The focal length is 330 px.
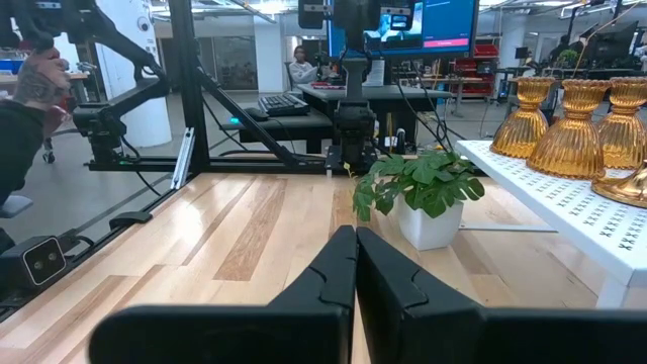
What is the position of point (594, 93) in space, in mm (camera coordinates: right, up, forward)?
(262, 88, 316)

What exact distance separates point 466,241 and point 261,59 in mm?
4451

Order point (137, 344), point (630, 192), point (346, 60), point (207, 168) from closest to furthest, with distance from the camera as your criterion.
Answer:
point (137, 344)
point (630, 192)
point (346, 60)
point (207, 168)

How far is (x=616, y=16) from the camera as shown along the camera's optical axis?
3.44 m

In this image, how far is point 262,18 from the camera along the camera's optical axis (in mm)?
4301

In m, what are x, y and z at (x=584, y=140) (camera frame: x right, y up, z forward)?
(0.258, 0.044, 0.324)

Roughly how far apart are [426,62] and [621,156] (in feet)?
2.54

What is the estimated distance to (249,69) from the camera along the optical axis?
174.47 inches

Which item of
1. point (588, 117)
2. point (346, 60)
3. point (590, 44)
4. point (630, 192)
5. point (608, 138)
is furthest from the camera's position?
point (590, 44)

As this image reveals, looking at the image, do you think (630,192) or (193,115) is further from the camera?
(193,115)

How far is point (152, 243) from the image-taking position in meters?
0.47

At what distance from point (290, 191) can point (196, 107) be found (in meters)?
0.29

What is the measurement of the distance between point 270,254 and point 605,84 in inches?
16.36

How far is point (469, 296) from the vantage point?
0.36 m

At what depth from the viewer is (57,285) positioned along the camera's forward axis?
1.255 feet

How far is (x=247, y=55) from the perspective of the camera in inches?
172.60

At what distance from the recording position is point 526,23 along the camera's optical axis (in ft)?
13.28

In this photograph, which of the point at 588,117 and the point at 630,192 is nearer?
the point at 630,192

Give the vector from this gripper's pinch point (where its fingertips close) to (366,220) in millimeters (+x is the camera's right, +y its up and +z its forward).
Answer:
(53, -36, 389)

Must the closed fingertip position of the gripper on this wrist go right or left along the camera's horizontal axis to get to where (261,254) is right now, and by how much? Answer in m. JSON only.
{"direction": "left", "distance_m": 0.095}

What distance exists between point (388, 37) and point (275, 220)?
842 mm

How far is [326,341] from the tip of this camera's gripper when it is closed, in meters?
0.07

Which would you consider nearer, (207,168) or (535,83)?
(535,83)

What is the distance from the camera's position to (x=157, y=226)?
0.52 m

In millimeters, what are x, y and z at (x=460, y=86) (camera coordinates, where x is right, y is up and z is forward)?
(1806, 1300, 4354)

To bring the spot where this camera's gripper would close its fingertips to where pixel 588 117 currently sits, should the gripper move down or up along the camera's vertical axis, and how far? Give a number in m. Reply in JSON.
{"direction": "up", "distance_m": 0.085}

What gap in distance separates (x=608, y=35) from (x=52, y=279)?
4.87 metres
